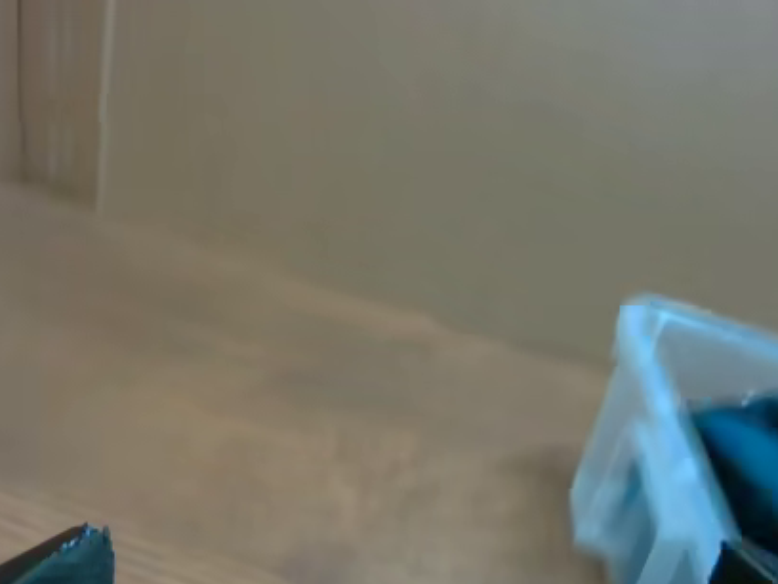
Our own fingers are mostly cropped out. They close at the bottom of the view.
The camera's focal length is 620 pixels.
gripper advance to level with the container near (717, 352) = 0.276 m
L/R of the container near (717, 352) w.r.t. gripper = right
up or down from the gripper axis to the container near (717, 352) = down
